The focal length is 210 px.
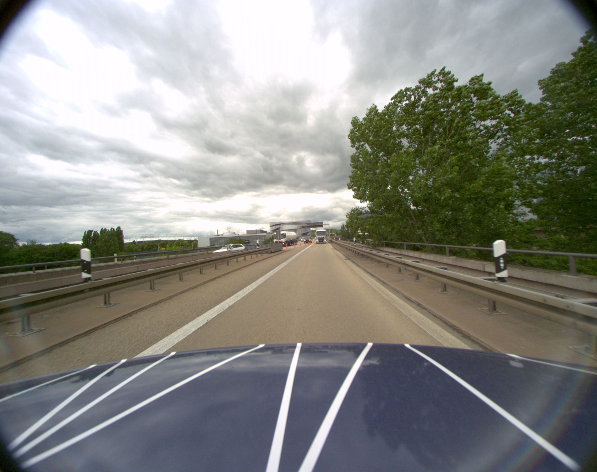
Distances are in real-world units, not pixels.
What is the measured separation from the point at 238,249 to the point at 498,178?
21887 mm

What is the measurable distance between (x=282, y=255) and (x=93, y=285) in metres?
14.7

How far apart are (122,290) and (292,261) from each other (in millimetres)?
10621

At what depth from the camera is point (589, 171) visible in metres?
13.5

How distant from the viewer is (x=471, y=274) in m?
5.22

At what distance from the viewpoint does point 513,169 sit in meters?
10.5

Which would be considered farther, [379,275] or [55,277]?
[55,277]

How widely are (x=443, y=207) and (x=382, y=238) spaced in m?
4.21

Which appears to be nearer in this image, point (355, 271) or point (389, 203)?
point (355, 271)

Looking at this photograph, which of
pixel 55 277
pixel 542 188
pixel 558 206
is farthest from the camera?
pixel 542 188

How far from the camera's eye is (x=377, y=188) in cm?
1225

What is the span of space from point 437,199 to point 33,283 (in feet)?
59.4

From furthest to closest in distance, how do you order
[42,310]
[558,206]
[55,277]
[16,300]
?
[558,206] → [55,277] → [16,300] → [42,310]

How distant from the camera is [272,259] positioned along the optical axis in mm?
16227

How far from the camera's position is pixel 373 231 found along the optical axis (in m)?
13.1

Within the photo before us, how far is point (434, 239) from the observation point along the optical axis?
35.6 feet

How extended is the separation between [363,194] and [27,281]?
1857 centimetres

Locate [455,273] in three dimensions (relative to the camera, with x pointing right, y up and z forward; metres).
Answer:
(4.48, -1.00, 6.01)

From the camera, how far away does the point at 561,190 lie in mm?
15975

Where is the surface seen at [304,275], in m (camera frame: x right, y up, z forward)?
(0.22, -1.59, 9.08)

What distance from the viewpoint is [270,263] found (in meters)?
13.4

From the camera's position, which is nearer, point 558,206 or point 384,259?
point 384,259

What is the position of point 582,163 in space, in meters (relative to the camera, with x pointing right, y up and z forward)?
(19.21, 5.06, 14.25)
